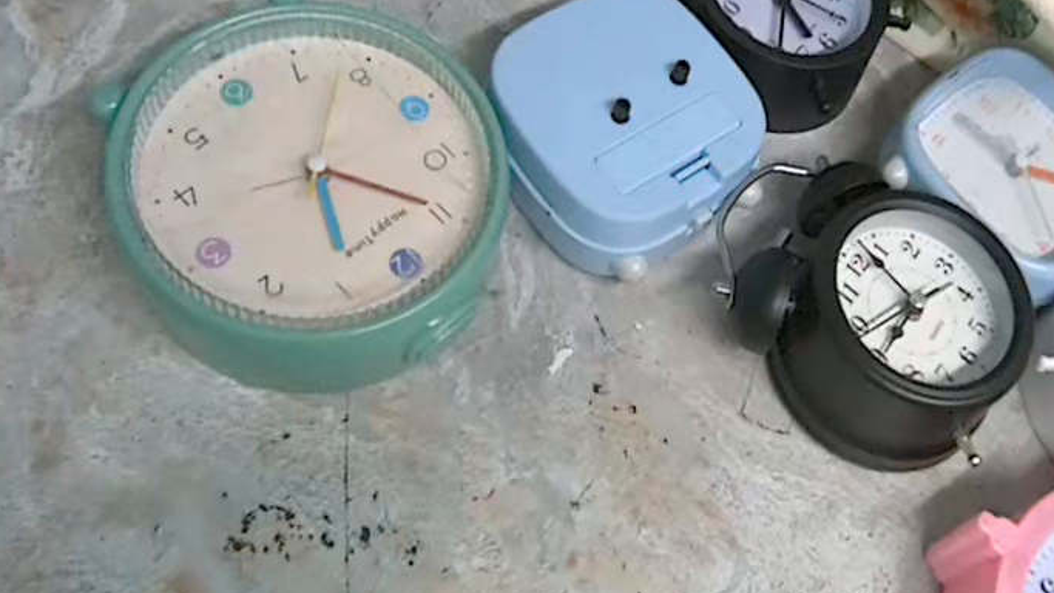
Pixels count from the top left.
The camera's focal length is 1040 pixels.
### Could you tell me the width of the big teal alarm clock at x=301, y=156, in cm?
12.3 centimetres

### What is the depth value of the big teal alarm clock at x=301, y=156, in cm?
34.5 centimetres

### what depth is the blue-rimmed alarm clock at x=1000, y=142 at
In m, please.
0.419 metres

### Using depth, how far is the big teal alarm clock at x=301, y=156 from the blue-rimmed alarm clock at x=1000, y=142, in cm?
26.6 centimetres

